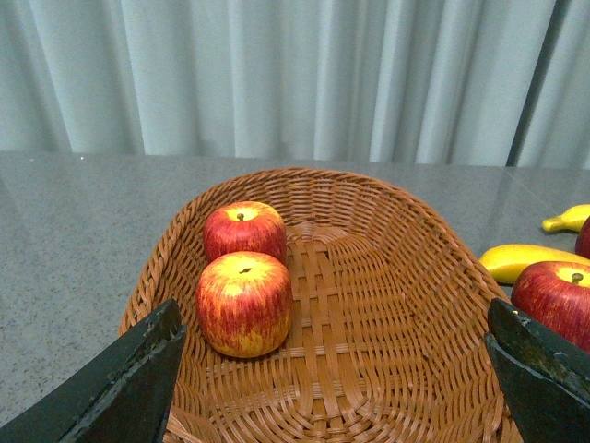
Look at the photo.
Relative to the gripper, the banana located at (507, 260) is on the right.
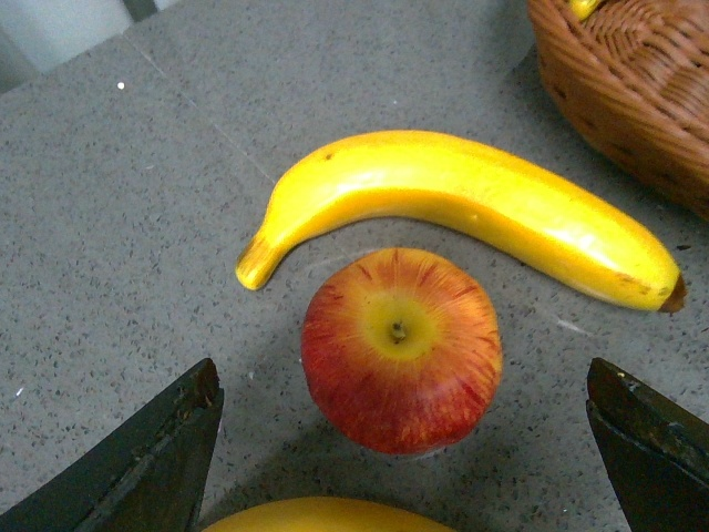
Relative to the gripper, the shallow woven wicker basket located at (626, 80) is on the right.
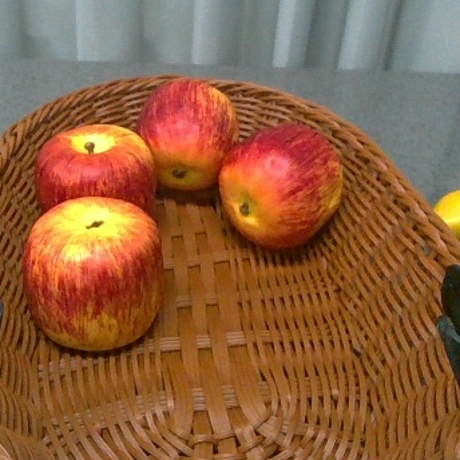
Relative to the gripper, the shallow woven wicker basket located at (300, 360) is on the right.
